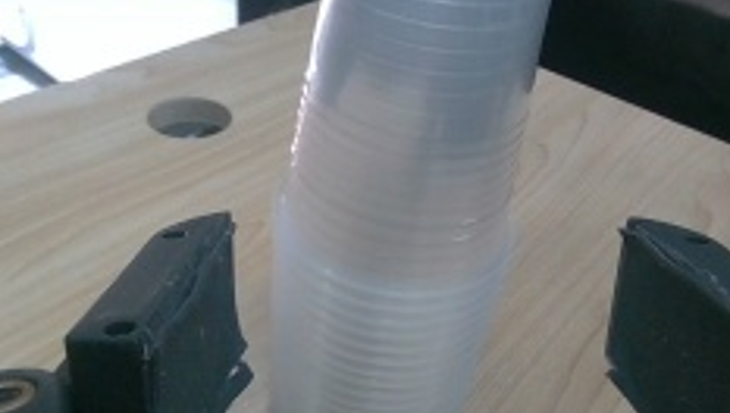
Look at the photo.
I'm wondering how far the spot at <509, 370> is from the spot at <634, 29>. Report lengths in inches. Roughly is fine. Reply in plain English.
They're about 44 inches apart.
I'm wondering how far the spot at <505, 229> is from the spot at <123, 326>. Report lengths in inches. Roughly is fine. Reply in plain English.
They're about 5 inches apart.
I'm wondering how far the spot at <725, 111> is from the spot at <715, 195>. Report lengths in inches. Roughly is fine. Reply in plain English.
They're about 35 inches apart.
Determine whether the spot at <509, 370> is located at a distance greater than 6.5 inches from the camera. True or false?
true
Does the spot at <725, 111> lie farther from the camera than the spot at <505, 192>? True or false?
true
Estimate the camera's range to the spot at <715, 195>. Report lengths in inches. Roughly is fine. Reply in plain English.
It's roughly 16 inches from the lens.
